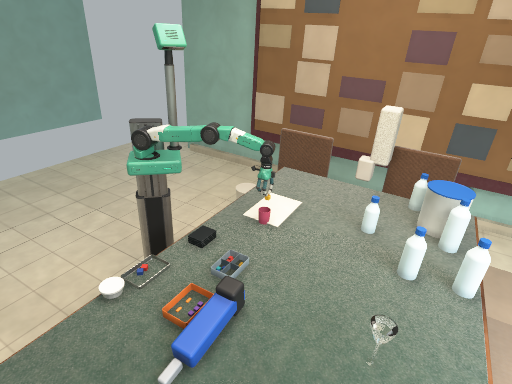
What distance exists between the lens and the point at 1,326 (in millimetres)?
1988

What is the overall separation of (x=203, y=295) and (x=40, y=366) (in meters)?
0.561

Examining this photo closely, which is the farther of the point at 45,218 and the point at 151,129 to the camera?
the point at 45,218

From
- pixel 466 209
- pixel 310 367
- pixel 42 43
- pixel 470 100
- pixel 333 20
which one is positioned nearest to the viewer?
pixel 310 367

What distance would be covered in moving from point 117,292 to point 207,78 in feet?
12.444

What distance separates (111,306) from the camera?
1.216 metres

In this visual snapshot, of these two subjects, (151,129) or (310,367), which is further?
(151,129)

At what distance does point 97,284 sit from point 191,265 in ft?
4.279

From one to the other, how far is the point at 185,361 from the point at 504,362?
2.023m

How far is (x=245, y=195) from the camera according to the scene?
2.099 m

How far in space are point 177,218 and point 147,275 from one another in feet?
6.155

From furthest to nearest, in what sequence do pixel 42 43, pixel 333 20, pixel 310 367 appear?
pixel 42 43, pixel 333 20, pixel 310 367

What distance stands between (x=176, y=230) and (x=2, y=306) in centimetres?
136.2

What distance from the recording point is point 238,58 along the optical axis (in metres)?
4.115

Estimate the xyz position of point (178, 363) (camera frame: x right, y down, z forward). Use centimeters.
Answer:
(-24.1, 53.4, 98.9)

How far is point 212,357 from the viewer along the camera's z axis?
104.8 centimetres

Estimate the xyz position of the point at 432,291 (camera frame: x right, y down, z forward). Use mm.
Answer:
(767, 432, 1381)

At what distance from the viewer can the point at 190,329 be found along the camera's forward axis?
1.060 metres

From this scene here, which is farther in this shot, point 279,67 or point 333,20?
point 279,67

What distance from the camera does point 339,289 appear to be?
1.362 meters

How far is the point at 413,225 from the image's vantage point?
1.870 m

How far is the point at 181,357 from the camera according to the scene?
3.315 ft

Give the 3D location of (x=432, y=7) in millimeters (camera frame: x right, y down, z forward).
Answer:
(1602, -1675, 2887)
